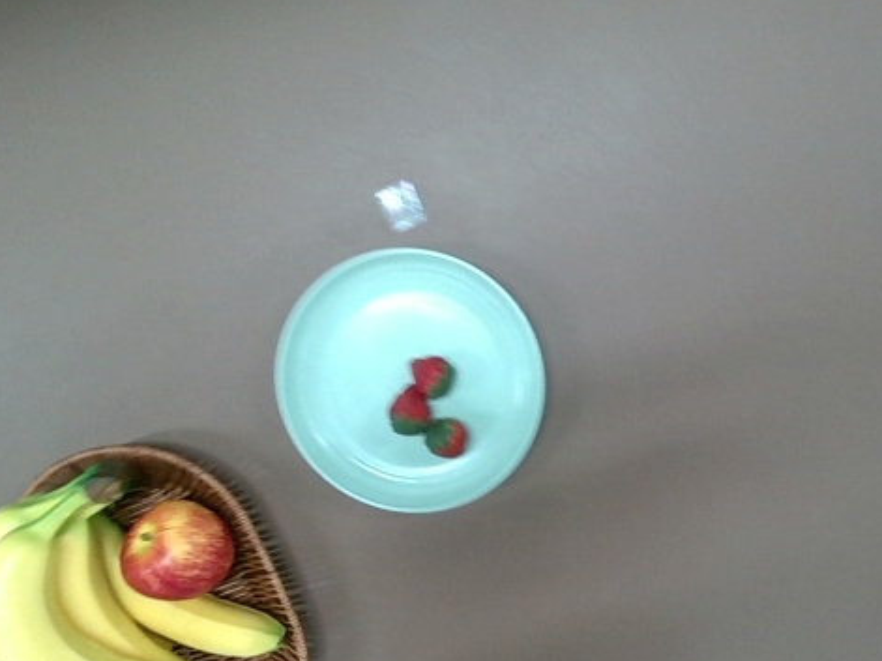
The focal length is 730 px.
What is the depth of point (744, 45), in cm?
50.7
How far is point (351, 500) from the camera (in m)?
0.58
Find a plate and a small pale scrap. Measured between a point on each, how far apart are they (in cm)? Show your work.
Plate: pixel (351, 336), depth ≈ 55.0 cm
Small pale scrap: pixel (401, 205), depth ≈ 53.5 cm
Gap across the image ≈ 10.3 cm
Depth gap = 55.0 - 53.5 = 1.5 cm
Straight-line distance = √(gap across the image² + depth gap²) = √(10.3² + 1.5²) = 10.4 cm
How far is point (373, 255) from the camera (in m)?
0.52
